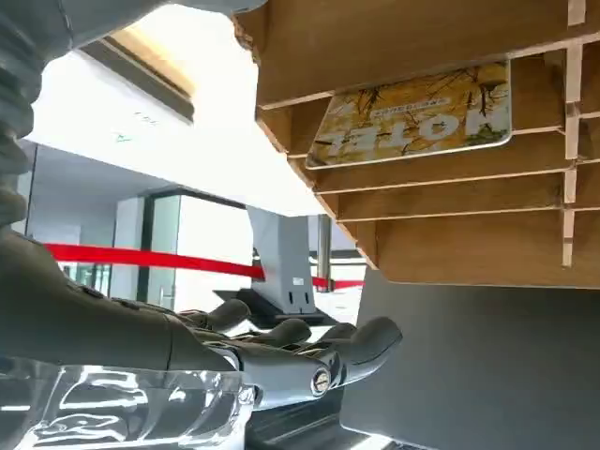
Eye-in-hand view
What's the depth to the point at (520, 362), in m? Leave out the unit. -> 0.24
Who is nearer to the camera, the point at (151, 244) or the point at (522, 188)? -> point at (522, 188)
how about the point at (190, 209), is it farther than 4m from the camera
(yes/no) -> No.
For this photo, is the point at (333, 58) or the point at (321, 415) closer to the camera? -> point at (333, 58)
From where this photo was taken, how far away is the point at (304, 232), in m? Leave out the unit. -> 1.64
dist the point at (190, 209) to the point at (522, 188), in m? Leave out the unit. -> 3.40
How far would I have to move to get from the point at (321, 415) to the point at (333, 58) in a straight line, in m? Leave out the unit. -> 5.68
